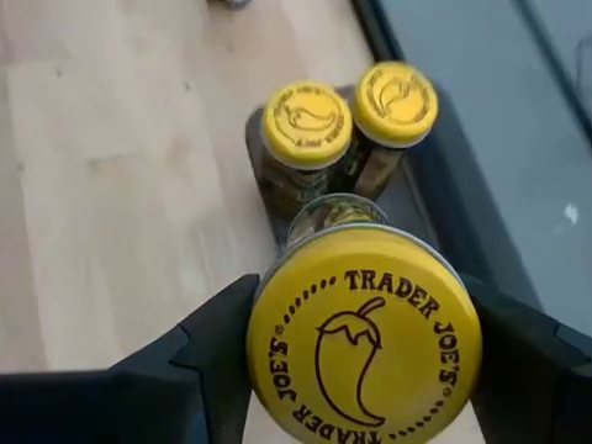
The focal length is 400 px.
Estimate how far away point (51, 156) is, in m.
0.301
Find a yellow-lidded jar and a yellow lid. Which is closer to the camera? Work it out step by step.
Yellow-lidded jar: pixel (307, 121), depth ≈ 20.9 cm
Yellow lid: pixel (365, 339), depth ≈ 7.9 cm
Compare the depths: 7.9 < 20.9
Closer: yellow lid
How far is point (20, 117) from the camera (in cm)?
30.6
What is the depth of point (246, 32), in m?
0.356
